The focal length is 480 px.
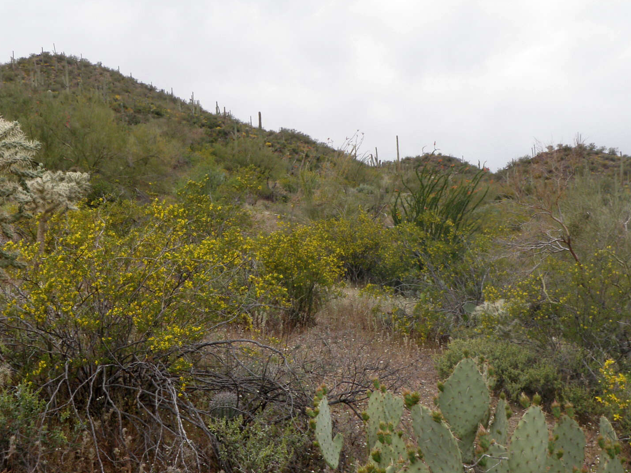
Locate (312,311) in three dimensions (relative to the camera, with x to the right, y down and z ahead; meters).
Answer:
(-0.05, 1.15, 7.22)

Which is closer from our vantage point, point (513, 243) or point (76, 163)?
point (513, 243)

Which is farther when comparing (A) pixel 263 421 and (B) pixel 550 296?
(B) pixel 550 296

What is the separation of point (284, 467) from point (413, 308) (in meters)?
4.47

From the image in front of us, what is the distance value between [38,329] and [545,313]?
17.0ft

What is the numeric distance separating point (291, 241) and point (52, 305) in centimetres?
417

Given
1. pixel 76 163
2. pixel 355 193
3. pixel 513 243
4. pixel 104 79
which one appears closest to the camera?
pixel 513 243

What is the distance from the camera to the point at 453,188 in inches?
409

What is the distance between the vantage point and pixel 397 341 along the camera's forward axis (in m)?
6.63

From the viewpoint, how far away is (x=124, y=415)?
3.34m

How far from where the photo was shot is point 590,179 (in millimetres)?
15844

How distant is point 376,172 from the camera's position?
21.4 meters

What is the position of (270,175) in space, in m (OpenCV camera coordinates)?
(-2.25, -3.02, 23.65)

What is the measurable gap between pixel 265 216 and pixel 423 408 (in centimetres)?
1296

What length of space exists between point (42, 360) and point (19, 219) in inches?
50.5

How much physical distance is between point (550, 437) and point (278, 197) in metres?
19.5

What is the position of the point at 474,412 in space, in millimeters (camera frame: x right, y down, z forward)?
(697, 774, 2110)

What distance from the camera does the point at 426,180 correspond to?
13.2m

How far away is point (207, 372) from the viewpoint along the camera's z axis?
3801mm

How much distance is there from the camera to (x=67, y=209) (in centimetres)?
506

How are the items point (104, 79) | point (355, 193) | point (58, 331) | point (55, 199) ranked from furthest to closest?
point (104, 79)
point (355, 193)
point (55, 199)
point (58, 331)

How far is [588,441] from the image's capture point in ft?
14.2

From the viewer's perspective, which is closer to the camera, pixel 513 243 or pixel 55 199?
pixel 55 199
